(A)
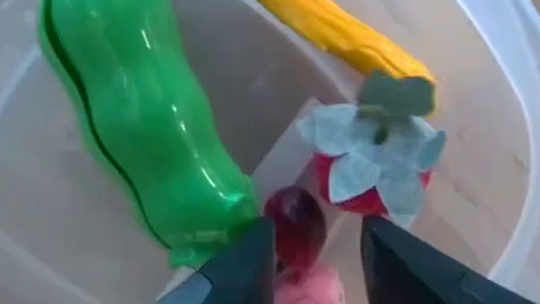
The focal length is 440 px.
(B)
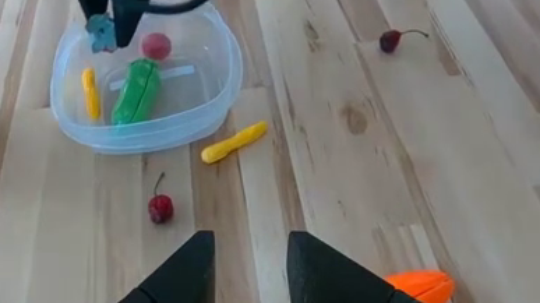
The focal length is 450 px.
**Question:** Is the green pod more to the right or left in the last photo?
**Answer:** Left

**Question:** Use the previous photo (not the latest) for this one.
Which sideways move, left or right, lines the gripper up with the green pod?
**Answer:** Left

